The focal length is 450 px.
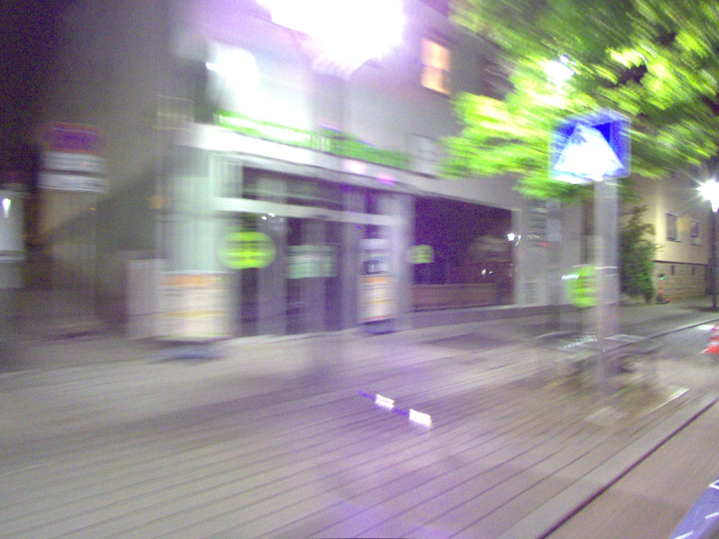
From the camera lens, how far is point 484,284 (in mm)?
11705

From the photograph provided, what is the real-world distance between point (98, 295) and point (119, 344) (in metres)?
4.30

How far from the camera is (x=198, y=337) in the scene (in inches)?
245

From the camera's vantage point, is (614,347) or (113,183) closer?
(614,347)

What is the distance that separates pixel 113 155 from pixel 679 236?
2441cm

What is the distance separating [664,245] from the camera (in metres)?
19.8

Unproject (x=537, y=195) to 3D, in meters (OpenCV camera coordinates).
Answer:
(2.14, -0.86, 5.31)

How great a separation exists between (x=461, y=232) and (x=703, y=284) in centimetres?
1862

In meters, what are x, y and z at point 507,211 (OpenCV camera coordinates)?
(4.23, -1.60, 12.64)

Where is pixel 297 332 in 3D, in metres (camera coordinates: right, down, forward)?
(-1.25, 1.22, 9.11)

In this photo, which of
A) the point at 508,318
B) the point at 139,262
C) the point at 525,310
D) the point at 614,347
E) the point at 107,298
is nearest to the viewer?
the point at 139,262

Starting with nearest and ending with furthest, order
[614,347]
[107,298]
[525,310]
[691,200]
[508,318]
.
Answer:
[614,347] → [107,298] → [508,318] → [525,310] → [691,200]

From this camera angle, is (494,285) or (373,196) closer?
(373,196)

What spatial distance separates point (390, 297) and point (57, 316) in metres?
6.12

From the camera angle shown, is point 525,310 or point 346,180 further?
point 525,310

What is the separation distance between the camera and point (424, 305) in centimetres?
1044

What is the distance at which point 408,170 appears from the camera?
9.57 m

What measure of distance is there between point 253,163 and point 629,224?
1782cm

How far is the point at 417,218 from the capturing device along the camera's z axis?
54.2 feet

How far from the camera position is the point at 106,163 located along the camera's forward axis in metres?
11.0

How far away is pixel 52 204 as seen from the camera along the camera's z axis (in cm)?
1939

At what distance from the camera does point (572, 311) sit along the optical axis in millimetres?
13822

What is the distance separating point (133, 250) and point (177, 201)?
1.68m
